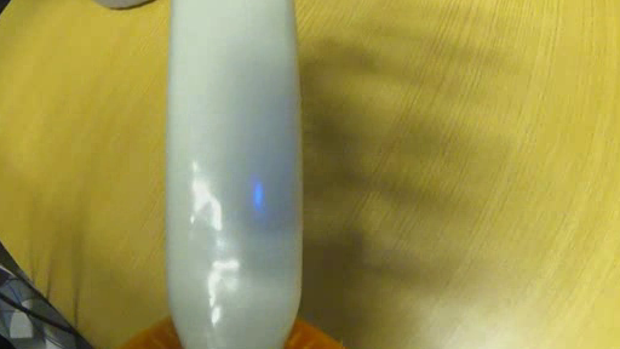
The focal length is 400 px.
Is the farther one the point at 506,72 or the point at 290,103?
the point at 506,72

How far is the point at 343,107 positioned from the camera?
258mm

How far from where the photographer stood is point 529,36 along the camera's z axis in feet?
0.76

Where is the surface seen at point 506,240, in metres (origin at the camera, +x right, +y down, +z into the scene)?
(0.124, 0.047, 0.216)

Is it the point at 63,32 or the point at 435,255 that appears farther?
the point at 63,32

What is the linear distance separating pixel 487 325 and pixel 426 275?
5.7 centimetres

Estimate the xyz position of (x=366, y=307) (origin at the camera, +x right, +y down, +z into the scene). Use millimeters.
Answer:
(38, 93, 229)

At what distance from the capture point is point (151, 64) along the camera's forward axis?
0.31m

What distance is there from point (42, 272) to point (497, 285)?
14.74 inches

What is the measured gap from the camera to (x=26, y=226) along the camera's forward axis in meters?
0.31

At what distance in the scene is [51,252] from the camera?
11.57 inches

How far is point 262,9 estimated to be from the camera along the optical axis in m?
0.09

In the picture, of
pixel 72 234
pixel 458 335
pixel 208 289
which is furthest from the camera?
pixel 72 234

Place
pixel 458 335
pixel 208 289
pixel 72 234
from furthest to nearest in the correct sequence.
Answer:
pixel 72 234
pixel 458 335
pixel 208 289

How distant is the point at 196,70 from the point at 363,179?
17.2 centimetres

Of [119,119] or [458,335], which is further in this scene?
[119,119]

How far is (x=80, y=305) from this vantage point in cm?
27.6

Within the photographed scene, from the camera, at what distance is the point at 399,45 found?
0.26 meters

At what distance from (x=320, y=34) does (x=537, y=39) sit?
0.17m

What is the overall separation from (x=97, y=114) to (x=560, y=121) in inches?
14.71

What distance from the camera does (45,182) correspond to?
311mm

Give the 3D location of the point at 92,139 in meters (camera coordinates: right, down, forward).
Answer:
(-0.193, -0.034, 0.306)

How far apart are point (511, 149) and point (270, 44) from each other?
193mm
